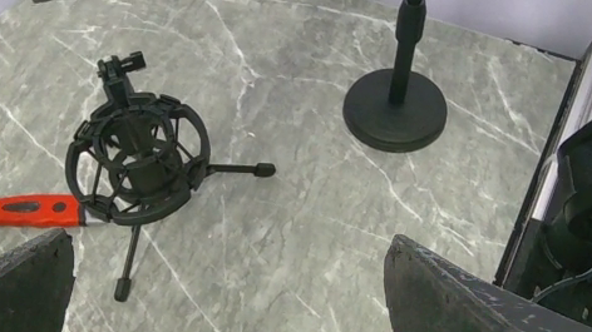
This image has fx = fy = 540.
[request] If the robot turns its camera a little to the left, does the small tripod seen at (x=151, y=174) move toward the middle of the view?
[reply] yes
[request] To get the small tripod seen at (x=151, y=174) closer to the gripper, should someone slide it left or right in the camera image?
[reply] right
